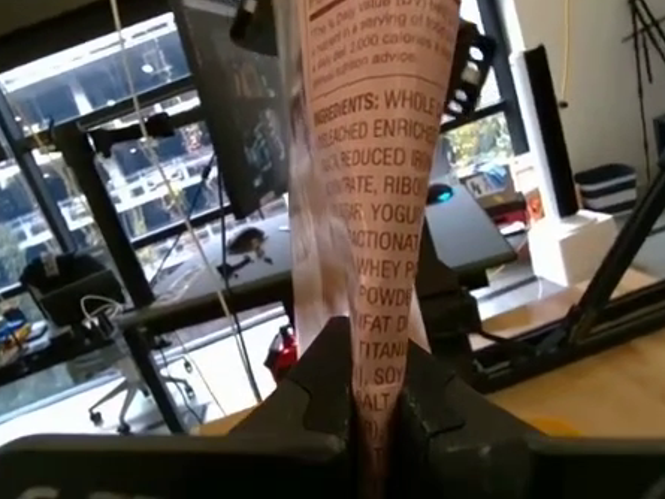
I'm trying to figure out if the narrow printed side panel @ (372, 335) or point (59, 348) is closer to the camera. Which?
The narrow printed side panel @ (372, 335) sits closer.
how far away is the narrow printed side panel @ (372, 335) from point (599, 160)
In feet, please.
About 12.4 ft apart.
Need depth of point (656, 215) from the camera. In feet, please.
2.0 ft.
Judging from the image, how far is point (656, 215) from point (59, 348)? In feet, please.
Approximately 5.8 ft.
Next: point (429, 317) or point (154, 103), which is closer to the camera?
It's point (429, 317).
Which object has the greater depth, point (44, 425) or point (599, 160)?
Point (599, 160) is further.
